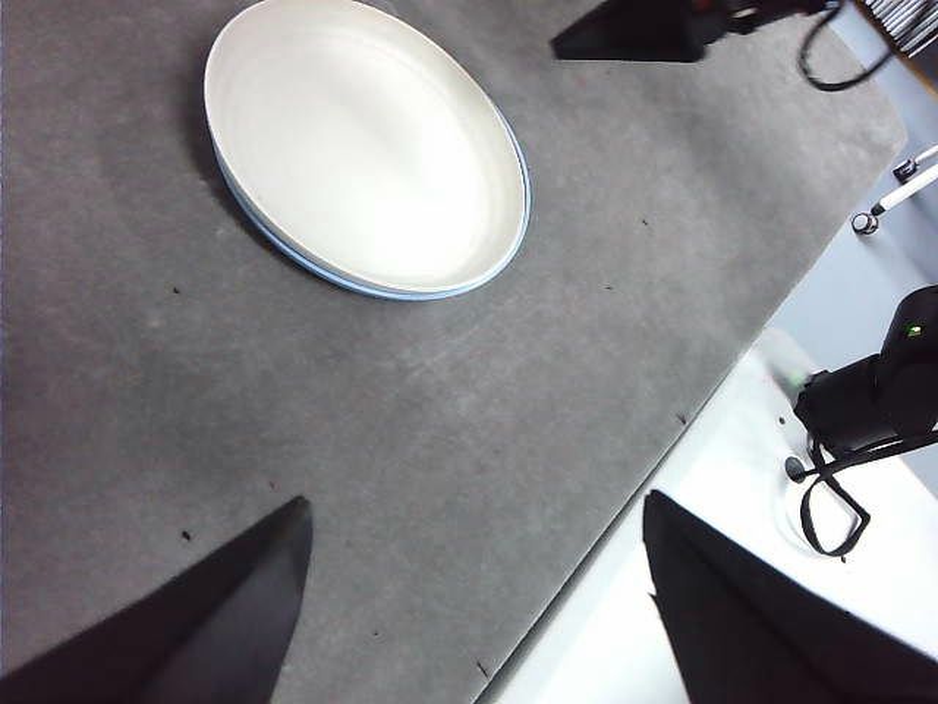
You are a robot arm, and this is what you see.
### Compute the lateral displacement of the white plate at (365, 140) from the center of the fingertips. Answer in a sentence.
The left-right offset of the white plate at (365, 140) with respect to the end effector is 7.5 cm to the left.

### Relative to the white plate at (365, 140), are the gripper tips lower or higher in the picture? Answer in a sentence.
The gripper tips are lower in the picture.

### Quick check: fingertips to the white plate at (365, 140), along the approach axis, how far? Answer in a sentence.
For the fingertips to be even with the white plate at (365, 140), the arm must advance 34.8 cm.

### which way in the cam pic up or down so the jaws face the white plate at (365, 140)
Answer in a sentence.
For the fingers to point right at the white plate at (365, 140), the wrist-cam view says move up.

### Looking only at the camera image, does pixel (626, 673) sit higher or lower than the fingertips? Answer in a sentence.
In the camera image, pixel (626, 673) appears lower than the fingertips.

